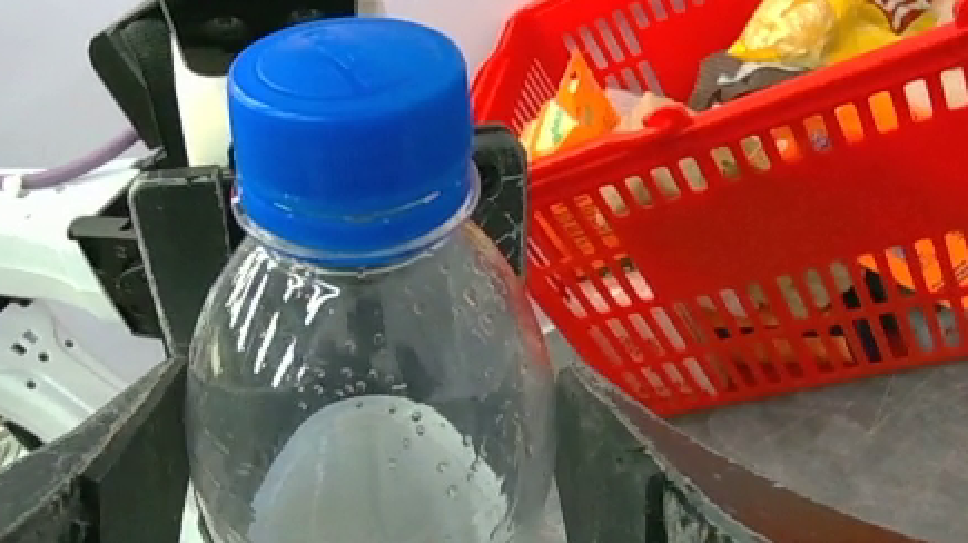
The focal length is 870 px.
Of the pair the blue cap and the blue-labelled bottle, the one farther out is the blue-labelled bottle.
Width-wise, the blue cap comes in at twenty-eight millimetres.
